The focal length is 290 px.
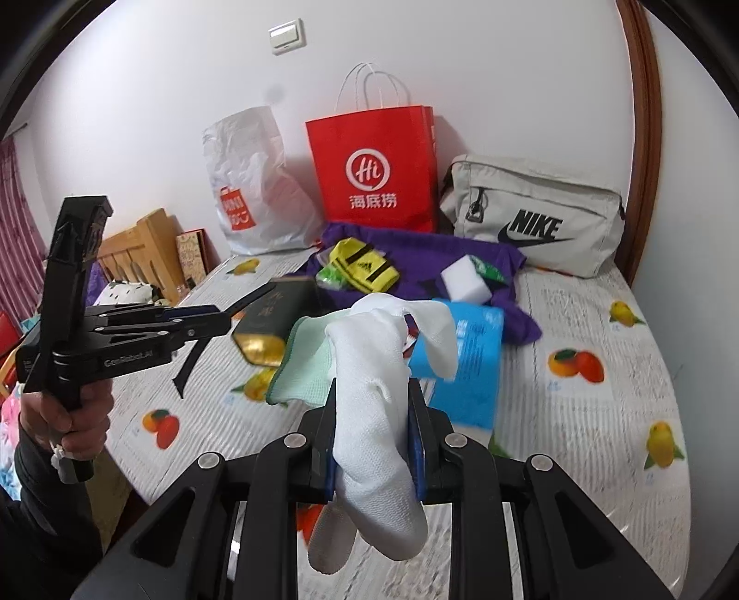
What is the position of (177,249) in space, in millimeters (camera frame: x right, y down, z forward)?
(-756, -245, 874)

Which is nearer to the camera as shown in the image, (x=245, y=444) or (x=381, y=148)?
(x=245, y=444)

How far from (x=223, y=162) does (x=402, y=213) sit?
14.82 inches

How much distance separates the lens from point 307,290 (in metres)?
0.373

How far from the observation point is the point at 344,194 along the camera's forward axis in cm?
53.5

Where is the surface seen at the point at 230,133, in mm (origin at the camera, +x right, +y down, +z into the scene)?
(-272, -339, 403)

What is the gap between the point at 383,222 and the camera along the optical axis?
0.550 metres

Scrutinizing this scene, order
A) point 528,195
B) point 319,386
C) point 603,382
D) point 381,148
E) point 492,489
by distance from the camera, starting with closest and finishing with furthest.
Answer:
point 492,489
point 319,386
point 603,382
point 528,195
point 381,148

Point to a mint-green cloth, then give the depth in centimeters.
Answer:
(305, 365), 17.6 centimeters

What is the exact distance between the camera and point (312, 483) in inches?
2.50

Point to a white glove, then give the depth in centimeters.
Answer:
[370,416], 8.6 centimeters

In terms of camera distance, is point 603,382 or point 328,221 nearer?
point 603,382

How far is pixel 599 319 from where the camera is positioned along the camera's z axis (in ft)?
1.093

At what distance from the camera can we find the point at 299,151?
602 mm

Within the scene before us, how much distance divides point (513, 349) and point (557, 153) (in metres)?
0.462

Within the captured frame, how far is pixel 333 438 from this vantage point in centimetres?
8.0

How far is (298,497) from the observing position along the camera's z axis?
0.063 meters

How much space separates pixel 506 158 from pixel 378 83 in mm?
312
